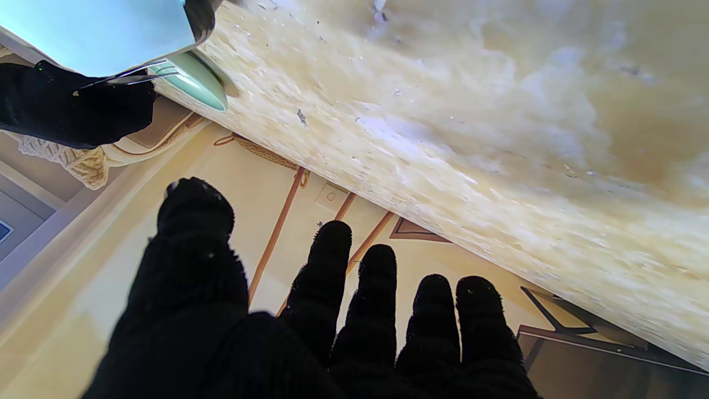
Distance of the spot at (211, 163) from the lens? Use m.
0.552 m
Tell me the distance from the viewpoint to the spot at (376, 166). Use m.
0.285 m
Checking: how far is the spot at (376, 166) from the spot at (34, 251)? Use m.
0.553 m
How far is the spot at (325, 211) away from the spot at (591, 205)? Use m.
0.398 m
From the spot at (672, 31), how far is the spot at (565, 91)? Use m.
0.031 m
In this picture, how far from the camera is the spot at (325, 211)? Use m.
0.514 m
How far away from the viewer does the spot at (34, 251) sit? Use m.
0.459 m
